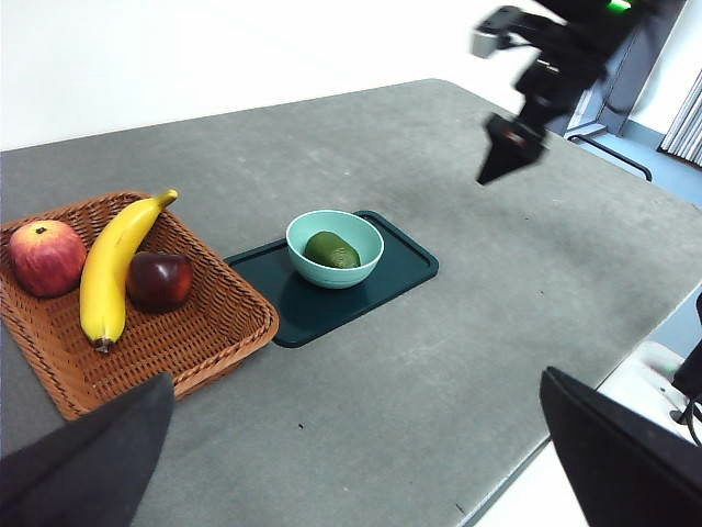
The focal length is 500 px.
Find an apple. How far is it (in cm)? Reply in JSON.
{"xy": [47, 251], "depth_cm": 49.3}
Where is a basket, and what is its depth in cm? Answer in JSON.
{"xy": [199, 340], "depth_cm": 51.8}
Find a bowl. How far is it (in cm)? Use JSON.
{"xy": [359, 233], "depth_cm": 65.7}
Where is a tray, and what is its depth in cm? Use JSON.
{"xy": [310, 310], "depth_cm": 59.2}
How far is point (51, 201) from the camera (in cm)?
66.4
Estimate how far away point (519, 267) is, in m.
0.731
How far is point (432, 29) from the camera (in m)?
1.214
